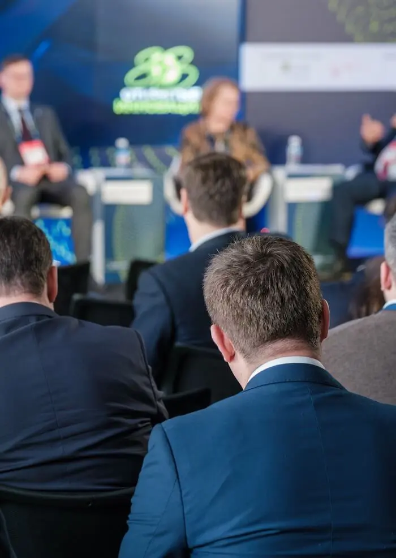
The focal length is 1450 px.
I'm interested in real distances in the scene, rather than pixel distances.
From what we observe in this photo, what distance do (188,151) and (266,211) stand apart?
1.75 metres

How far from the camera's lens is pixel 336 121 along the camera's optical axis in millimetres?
13347

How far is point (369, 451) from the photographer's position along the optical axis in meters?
2.12

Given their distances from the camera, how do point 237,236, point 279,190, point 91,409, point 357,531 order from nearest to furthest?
point 357,531
point 91,409
point 237,236
point 279,190

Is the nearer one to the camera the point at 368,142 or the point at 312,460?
the point at 312,460

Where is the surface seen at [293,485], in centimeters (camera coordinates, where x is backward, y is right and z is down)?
(-205, 13, 29)

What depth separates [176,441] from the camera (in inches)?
84.6

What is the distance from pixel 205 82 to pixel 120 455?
9.87 metres

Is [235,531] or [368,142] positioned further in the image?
[368,142]

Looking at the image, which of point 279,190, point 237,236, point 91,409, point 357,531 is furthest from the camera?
point 279,190

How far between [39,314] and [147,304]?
1513mm

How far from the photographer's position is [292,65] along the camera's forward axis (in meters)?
13.0

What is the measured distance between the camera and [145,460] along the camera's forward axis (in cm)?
222

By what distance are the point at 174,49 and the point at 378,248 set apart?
257cm

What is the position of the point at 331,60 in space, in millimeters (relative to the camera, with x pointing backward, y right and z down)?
(-13030, 1205, -1970)

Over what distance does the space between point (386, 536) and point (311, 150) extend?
37.6 feet

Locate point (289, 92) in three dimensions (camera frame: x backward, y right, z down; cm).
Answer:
(-1307, 83, -168)

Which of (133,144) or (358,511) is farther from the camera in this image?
(133,144)

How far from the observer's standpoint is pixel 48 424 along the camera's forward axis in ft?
10.1

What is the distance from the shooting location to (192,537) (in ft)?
6.93

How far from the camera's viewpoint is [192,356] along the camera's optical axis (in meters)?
4.46

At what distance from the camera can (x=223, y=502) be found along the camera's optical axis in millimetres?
2075

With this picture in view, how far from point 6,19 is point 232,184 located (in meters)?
7.17
